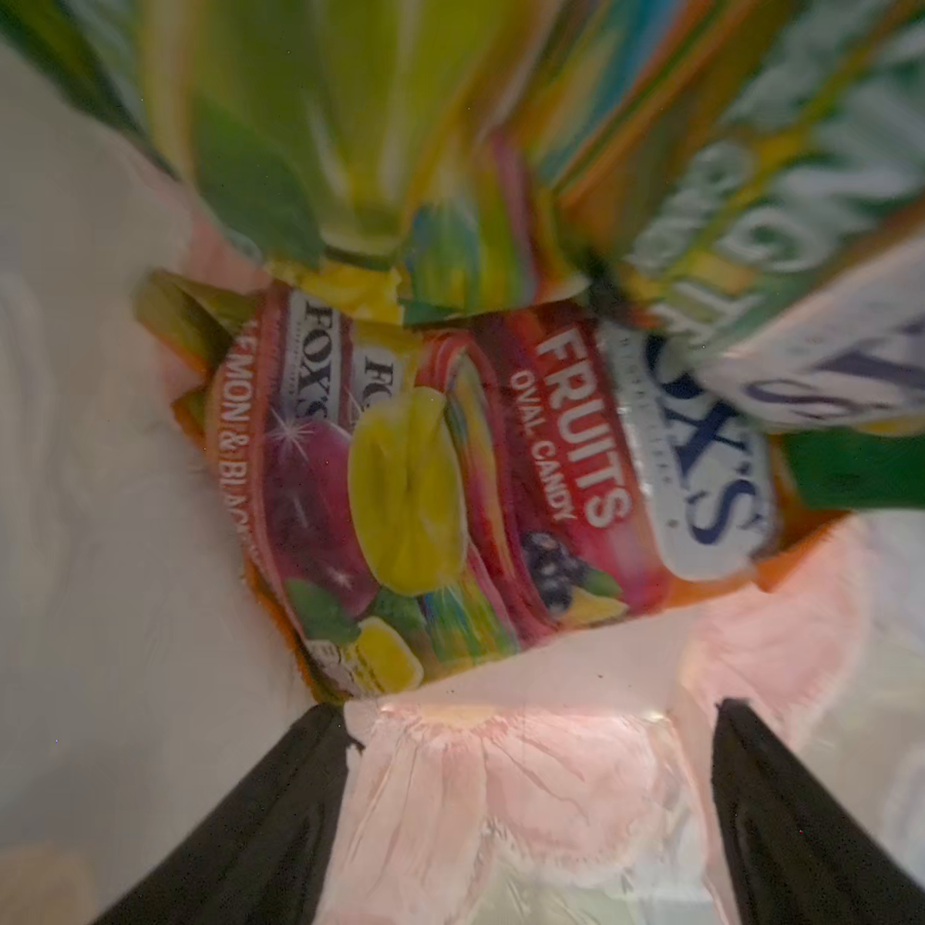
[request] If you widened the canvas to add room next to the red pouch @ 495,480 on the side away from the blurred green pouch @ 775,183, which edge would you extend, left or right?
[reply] left
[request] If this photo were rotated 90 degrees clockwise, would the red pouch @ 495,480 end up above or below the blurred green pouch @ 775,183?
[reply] above
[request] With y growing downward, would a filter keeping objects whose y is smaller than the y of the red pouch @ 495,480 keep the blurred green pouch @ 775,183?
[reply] yes
